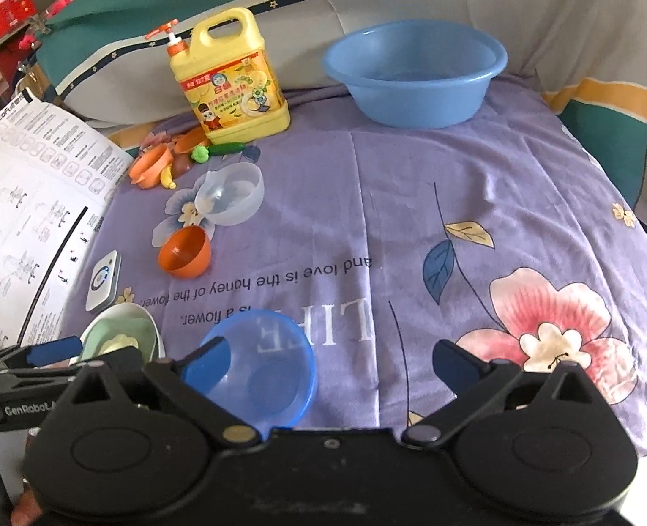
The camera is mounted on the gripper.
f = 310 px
Quick one: the spot at pixel [346, 343] or the spot at pixel [105, 108], which is farther out from the camera?

spot at pixel [105, 108]

How far into the scene is the spot at pixel [274, 96], counting from the camera? (in m) Number only.

0.438

depth of the spot at pixel [252, 157]
(in m) Number only.

0.463

Along the viewing direction, how far away is the spot at pixel [408, 70]? (in m) Number only.

0.481

Between the spot at pixel [448, 192] and the spot at pixel [237, 79], how much farther out is the latter? (in m) Number only.

0.083

